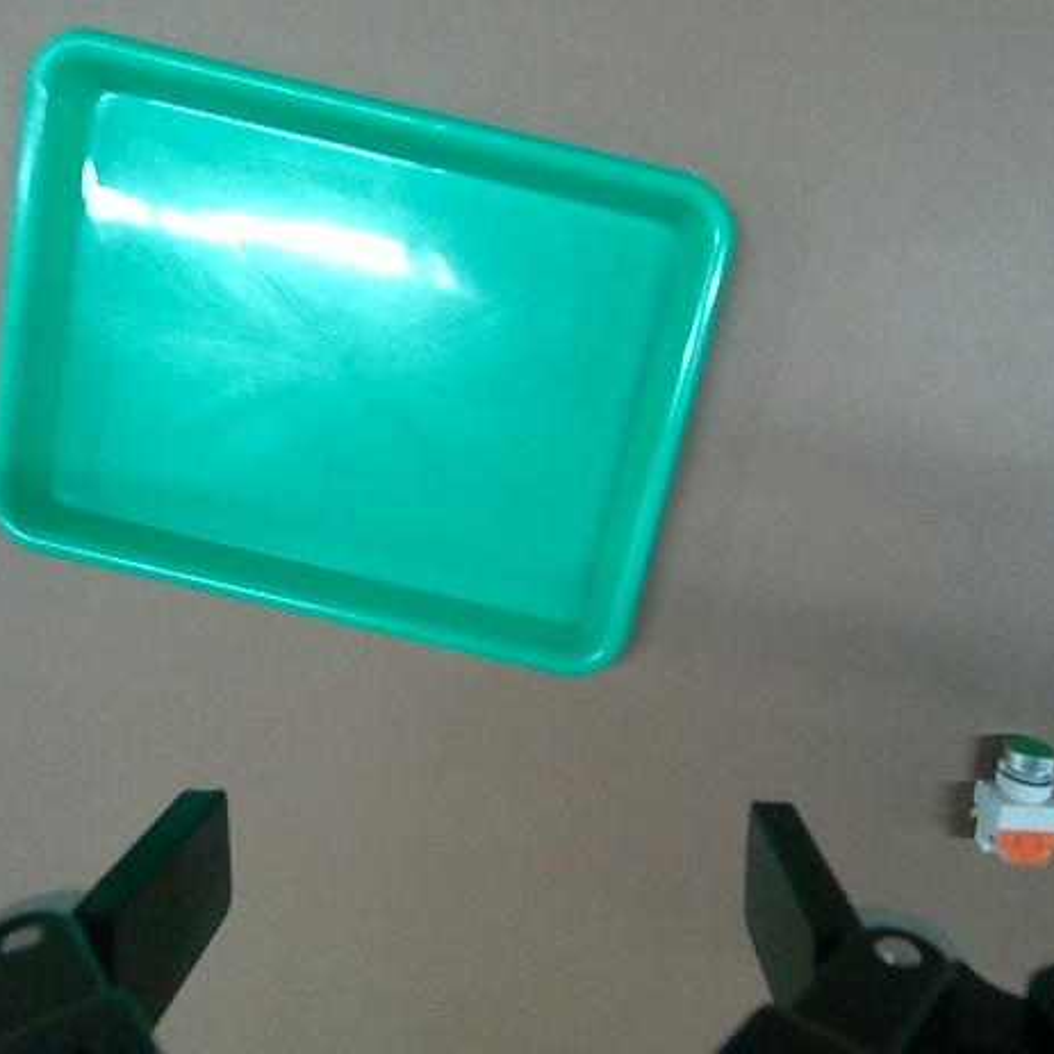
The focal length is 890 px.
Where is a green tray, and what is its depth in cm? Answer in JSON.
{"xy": [351, 358], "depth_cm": 45.1}
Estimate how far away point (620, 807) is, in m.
0.502
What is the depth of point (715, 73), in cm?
42.0
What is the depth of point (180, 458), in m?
0.465
